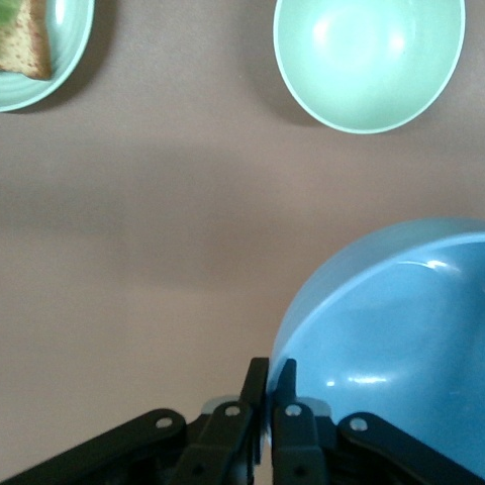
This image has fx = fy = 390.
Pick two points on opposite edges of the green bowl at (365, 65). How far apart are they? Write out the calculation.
Actual span ≈ 12.7 cm
Edges: (279, 66), (454, 66)
Apparent span = 454 - 279 = 175 px
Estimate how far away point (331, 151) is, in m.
0.357
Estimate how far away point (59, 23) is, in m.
0.298
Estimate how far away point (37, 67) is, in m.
0.296
